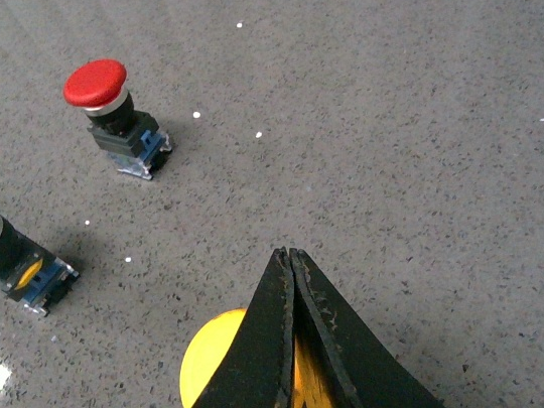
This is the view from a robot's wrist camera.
The estimated width of the red-capped button is 1.4 inches.
